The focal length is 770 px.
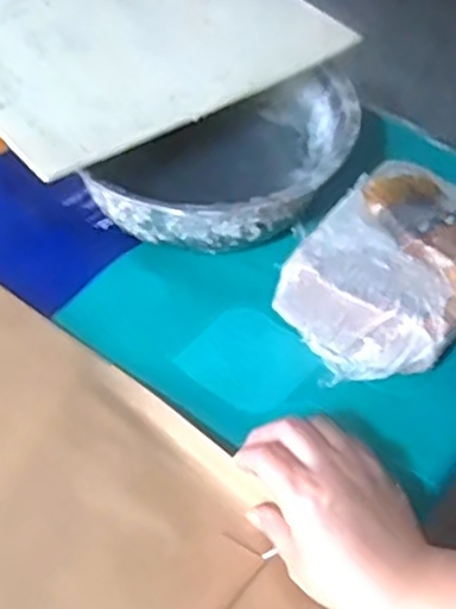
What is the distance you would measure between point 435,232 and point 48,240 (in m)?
0.287

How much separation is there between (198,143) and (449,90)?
1.385 metres

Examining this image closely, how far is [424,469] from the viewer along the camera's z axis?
0.495 metres

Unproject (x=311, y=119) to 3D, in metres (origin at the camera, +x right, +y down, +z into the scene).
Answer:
(0.065, -0.144, 0.649)

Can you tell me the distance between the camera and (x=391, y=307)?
50.0 centimetres

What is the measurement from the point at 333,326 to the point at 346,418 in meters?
0.062

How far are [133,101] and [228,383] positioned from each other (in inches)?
8.49

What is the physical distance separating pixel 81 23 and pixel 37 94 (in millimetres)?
93

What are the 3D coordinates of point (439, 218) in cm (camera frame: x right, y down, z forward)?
(13.8, -5.4, 53.4)

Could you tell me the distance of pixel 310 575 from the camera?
398mm

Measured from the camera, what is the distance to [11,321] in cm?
54.3

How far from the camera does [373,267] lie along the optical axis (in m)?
0.524

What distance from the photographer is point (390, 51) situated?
192.7 centimetres

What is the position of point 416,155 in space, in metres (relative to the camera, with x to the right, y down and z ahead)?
(0.162, -0.126, 0.712)

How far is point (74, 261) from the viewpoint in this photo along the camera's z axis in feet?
1.950

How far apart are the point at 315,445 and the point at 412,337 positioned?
11.6 centimetres

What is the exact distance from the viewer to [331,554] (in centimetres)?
38.9

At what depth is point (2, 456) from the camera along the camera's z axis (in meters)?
0.463
